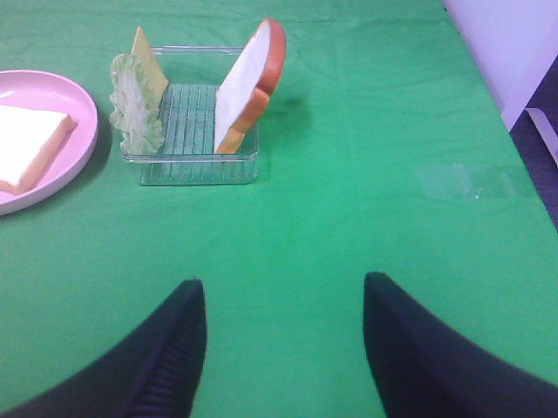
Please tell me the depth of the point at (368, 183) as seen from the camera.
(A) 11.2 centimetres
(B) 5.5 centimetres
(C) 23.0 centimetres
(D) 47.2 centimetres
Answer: (D) 47.2 centimetres
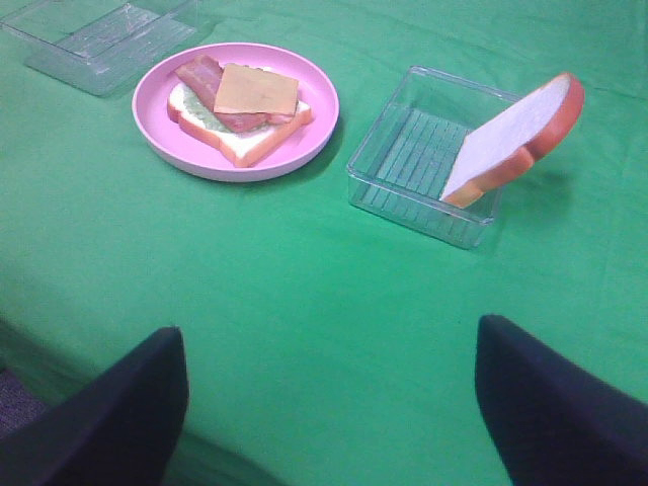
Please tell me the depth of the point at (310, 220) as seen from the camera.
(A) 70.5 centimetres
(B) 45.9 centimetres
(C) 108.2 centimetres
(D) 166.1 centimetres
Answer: (B) 45.9 centimetres
